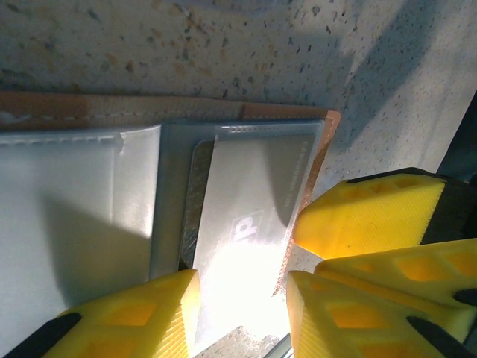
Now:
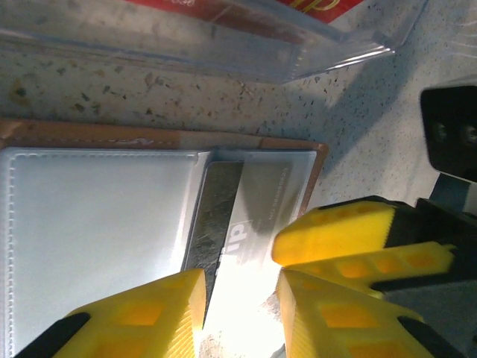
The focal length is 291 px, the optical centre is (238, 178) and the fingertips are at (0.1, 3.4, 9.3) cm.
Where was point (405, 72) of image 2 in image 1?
[433, 6]
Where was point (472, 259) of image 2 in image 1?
out of view
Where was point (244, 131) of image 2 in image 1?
[203, 95]
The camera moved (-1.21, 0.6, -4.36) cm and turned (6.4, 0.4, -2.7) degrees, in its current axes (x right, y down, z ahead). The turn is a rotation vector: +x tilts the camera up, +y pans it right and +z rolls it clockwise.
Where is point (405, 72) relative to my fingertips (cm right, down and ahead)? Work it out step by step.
Match in image 1: (433, 6)
Lens distortion: small
Without the rotation = (433, 6) rotated by (-6.4, -0.4, 2.7) degrees = (426, 56)
Parallax in x = 426 − 405 = 21 px
Pixels from centre = 426 − 238 = 188 px
Depth = (focal length × move right − pixels from centre × move ahead) ÷ parallax = (291 × (-1.21) − 188 × (-4.36)) ÷ 21 = (-352.11 − (-819.68)) ÷ 21 = 467.57 ÷ 21 = 22.3 cm
Right of the camera ≈ 13.0 cm
Down from the camera ≈ -8.2 cm
From the fingertips = (right, down, depth) − fingertips = (13.0, -8.2, 22.3) − (0.1, 3.4, 9.3) = (12.9, -11.6, 13.0) cm
If I closed now, would that point be between the fingertips? no
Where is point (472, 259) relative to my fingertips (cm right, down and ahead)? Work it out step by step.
Match in image 1: out of view, so can't triangulate
Depth by eye ≈ 9.8 cm
Right of the camera ≈ 8.0 cm
Down from the camera ≈ 2.7 cm
From the fingertips = (right, down, depth) − fingertips = (8.0, 2.7, 9.8) − (0.1, 3.4, 9.3) = (7.9, -0.7, 0.5) cm
If I closed now, would that point be between the fingertips? no
